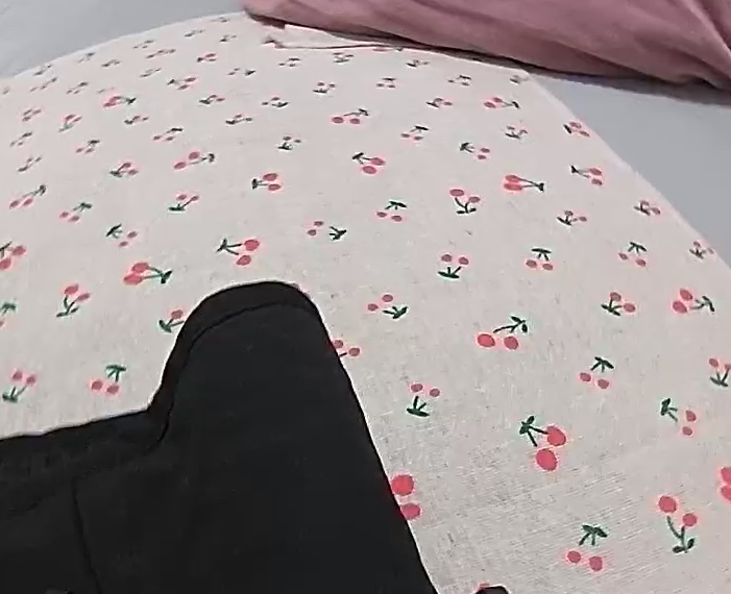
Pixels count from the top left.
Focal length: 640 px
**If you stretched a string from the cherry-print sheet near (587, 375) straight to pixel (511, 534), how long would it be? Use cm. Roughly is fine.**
My estimate is 6 cm.

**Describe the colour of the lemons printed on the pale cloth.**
The fruits printed on the pale cloth are red cherries, not lemons.

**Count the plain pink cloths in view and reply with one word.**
One

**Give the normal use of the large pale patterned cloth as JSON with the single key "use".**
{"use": "covering a surface such as a bed or table"}

